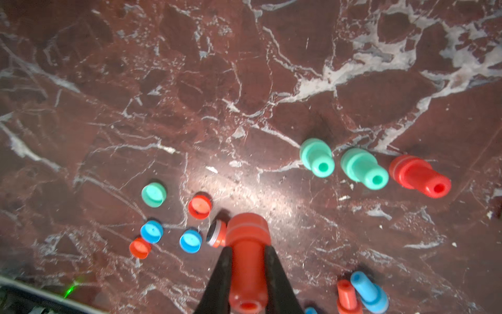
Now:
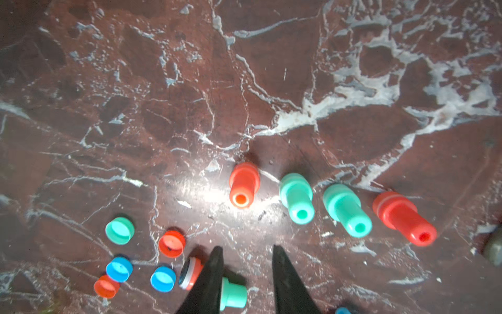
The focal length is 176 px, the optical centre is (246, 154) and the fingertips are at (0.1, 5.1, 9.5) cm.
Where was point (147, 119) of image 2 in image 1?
[181, 90]
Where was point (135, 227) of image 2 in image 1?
[167, 192]
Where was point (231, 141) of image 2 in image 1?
[256, 108]
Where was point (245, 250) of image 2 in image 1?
[266, 214]
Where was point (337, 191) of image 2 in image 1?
[355, 152]
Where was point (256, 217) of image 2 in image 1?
[277, 182]
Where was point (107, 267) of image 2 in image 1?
[141, 229]
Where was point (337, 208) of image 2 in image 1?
[354, 167]
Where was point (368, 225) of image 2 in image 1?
[385, 178]
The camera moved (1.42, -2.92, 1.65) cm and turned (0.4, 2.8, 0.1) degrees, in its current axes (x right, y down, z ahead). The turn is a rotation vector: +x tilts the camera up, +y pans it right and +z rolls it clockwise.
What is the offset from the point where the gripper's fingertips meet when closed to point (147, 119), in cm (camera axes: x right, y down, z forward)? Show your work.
Match in image 1: (181, 90)
Lens distortion: small, but non-square pixels can throw off triangulation
Depth ≈ 15.5 cm
Right of the camera ≈ -8.8 cm
Down from the camera ≈ -2.9 cm
From the fingertips = (right, down, depth) - fingertips = (-8.8, -2.9, 15.5) - (0.1, 5.1, 9.5) = (-8.9, -8.0, 6.0) cm
Would closing now pinch that exact spot? no
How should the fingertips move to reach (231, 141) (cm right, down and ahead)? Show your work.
Match in image 1: (256, 108)
Lens distortion: small, but non-square pixels can throw off triangulation
Depth ≈ 15.5 cm
Right of the camera = (x - centre x) × depth / focal length = (231 - 246) × 15.5 / 176 = -1.3 cm
Down from the camera = (y - centre y) × depth / focal length = (141 - 154) × 15.5 / 176 = -1.1 cm
From the fingertips = (right, down, depth) - fingertips = (-1.3, -1.1, 15.5) - (0.1, 5.1, 9.5) = (-1.4, -6.2, 6.0) cm
Would closing now pinch that exact spot? no
